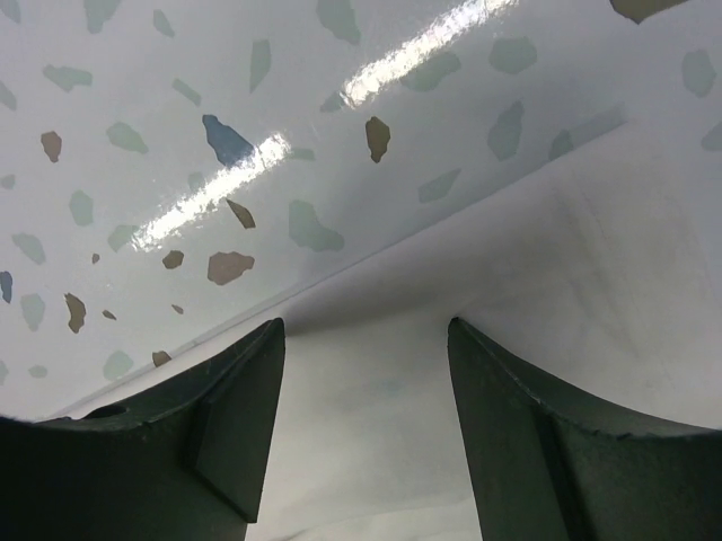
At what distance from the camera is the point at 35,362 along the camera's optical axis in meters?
0.205

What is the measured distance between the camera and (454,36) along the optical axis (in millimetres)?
118

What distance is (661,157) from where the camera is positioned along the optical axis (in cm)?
11.8

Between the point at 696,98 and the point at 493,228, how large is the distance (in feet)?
0.196

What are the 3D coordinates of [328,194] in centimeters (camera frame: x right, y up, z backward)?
(-1.3, 2.7, -14.3)

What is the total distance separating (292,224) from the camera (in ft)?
0.491

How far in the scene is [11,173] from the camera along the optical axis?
166 millimetres

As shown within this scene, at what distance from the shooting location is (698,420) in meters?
0.145

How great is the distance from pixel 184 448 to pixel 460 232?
99mm

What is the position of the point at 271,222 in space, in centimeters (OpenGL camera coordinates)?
(-3.4, 1.9, -15.1)

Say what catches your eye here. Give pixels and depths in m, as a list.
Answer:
- white cloth (372, 428): 0.176 m

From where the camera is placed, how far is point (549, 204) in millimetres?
130

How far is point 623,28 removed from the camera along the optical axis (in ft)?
0.359

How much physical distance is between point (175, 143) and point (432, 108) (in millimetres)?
85

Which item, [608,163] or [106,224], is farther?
[106,224]

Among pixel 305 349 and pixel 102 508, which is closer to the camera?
pixel 102 508

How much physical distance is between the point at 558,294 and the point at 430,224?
1.82 inches

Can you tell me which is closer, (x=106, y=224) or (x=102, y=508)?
(x=102, y=508)
